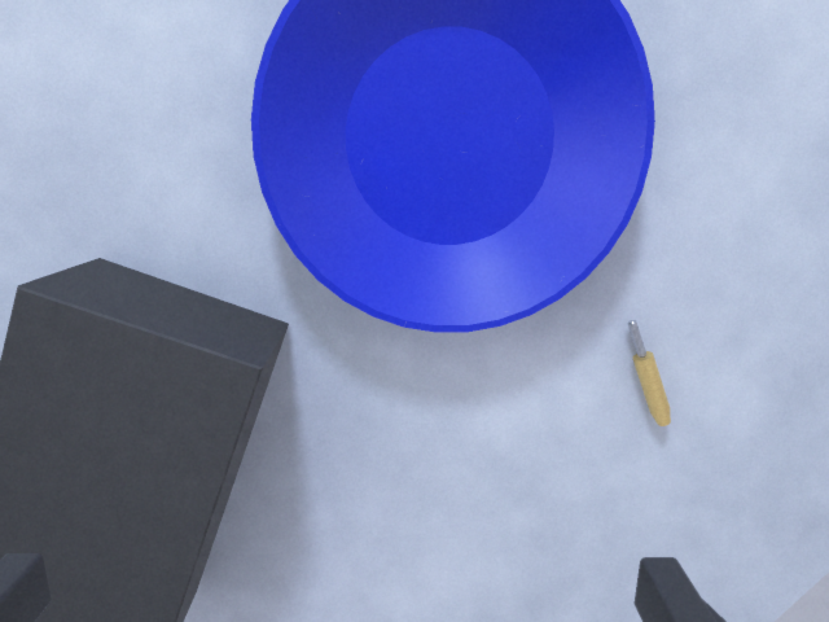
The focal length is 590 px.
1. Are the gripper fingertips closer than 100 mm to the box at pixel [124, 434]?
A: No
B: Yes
A
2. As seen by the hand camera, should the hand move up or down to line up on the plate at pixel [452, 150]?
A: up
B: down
A
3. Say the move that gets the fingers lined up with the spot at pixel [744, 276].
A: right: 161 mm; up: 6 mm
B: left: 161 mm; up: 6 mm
A
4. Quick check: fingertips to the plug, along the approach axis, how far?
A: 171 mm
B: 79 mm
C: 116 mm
A
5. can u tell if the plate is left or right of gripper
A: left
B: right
B
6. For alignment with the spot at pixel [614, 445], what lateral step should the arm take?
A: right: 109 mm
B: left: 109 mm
A
